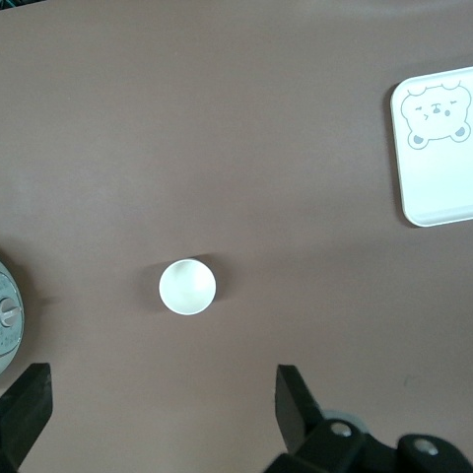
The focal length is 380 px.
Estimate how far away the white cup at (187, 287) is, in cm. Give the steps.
Actual size ≈ 8.4 cm
Edges: (159, 287), (215, 287)
Size in pixels = 215 - 159 = 56 px
Distance = focal length * actual size / size in pixels = 380 * 8.4 / 56 = 57.0 cm
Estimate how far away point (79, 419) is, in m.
0.632
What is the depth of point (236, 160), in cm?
58.3
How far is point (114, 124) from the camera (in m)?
0.583
